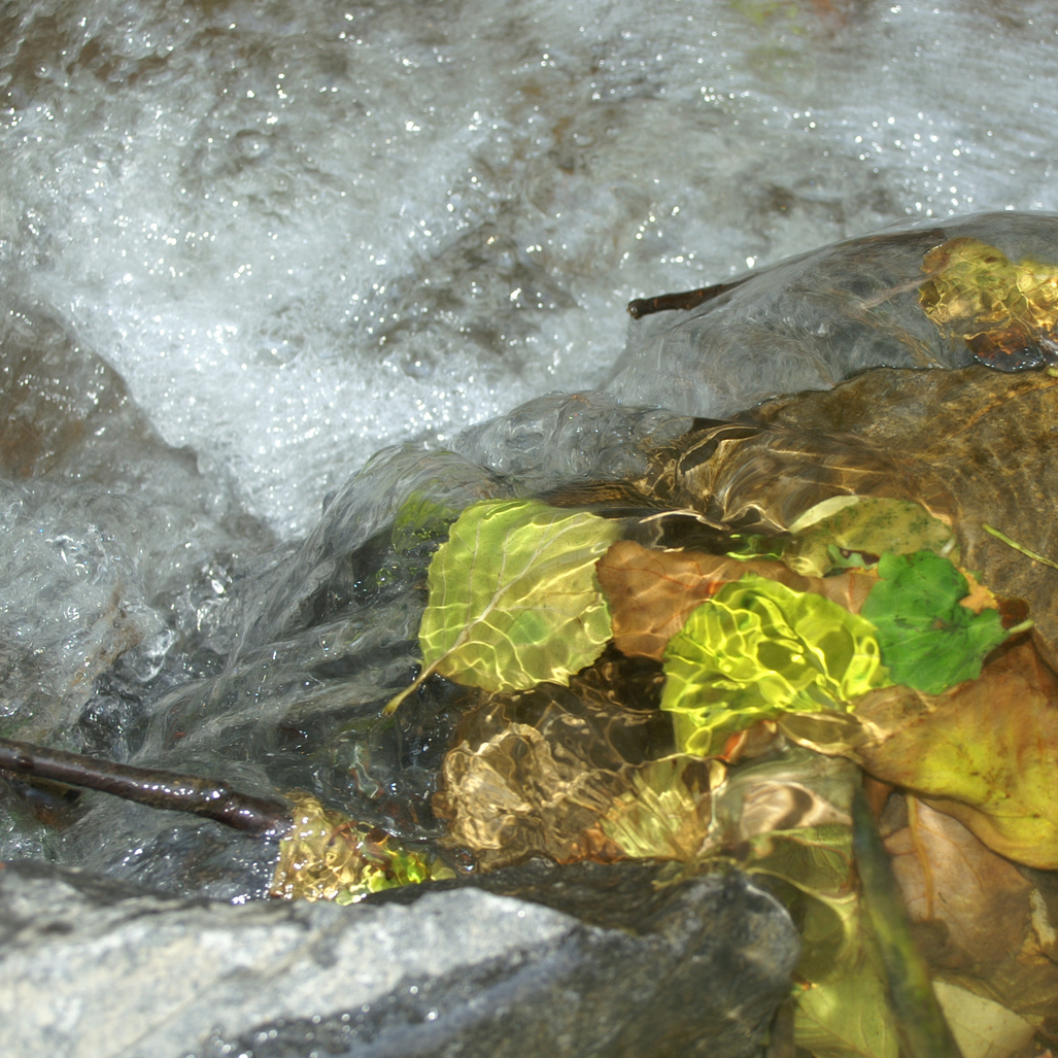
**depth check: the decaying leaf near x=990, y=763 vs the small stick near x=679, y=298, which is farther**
The small stick

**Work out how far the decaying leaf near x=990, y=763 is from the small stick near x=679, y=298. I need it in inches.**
10.6 inches

